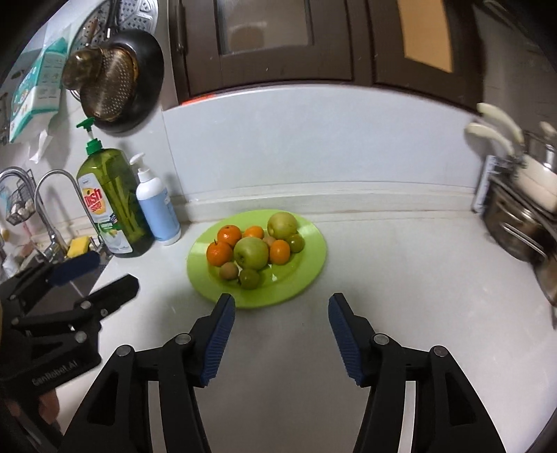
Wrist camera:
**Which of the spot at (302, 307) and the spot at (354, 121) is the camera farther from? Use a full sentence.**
Comparing the spot at (302, 307) with the spot at (354, 121), the object at greater depth is the spot at (354, 121).

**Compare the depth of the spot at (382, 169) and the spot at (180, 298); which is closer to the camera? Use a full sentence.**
Looking at the spot at (382, 169) and the spot at (180, 298), the camera sits closer to the spot at (180, 298).

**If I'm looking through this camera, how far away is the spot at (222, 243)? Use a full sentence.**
Along the camera's viewing axis, the spot at (222, 243) is 32.1cm out.

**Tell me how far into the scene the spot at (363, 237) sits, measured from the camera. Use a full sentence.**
The spot at (363, 237) lies at roughly 36.5cm from the camera.

